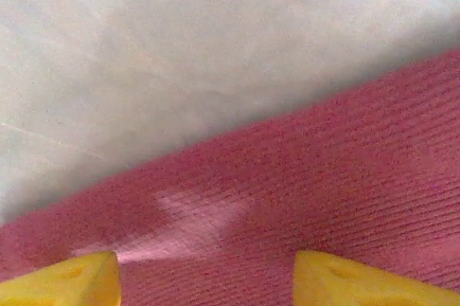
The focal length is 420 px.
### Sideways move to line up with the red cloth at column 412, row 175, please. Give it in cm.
Around 4.1 cm to the right.

